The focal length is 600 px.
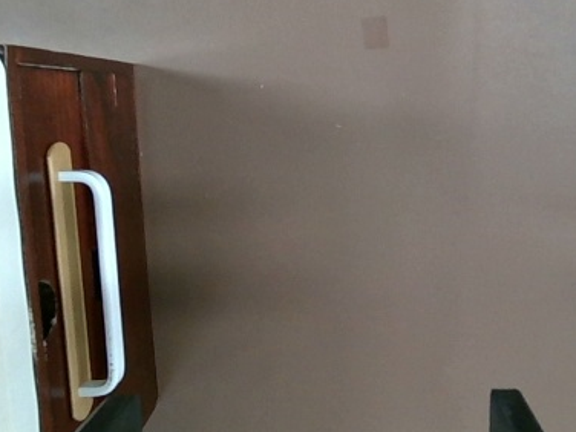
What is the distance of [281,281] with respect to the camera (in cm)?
60.3

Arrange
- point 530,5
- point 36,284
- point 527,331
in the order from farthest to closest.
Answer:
point 527,331 → point 530,5 → point 36,284

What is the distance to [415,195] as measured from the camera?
0.57 metres

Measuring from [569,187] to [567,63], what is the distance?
0.12 metres

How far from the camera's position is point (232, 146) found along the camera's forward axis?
580 millimetres

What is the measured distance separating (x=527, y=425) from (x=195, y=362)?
1.773ft

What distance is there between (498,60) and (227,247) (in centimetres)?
31.8

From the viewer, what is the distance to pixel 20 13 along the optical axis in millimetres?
576

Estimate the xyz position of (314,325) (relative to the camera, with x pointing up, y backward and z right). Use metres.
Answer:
(-0.110, -0.609, 0.028)

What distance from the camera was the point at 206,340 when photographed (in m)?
0.63

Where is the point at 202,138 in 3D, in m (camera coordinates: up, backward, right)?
(0.075, -0.582, -0.080)

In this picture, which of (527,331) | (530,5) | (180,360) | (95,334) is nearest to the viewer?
(95,334)

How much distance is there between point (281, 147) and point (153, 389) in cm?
27.8

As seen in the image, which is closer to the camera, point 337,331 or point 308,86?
point 308,86

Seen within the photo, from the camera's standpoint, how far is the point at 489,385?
1.967 feet

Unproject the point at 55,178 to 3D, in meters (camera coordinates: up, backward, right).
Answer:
(0.027, -0.430, -0.159)

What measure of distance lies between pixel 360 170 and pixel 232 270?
16.3cm

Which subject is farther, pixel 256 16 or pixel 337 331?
pixel 337 331

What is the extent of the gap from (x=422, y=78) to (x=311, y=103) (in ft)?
0.35

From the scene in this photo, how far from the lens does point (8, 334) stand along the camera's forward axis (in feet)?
1.26

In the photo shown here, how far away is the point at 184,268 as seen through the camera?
2.013 feet

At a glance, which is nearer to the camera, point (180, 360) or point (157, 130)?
point (157, 130)

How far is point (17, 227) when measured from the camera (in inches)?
15.51
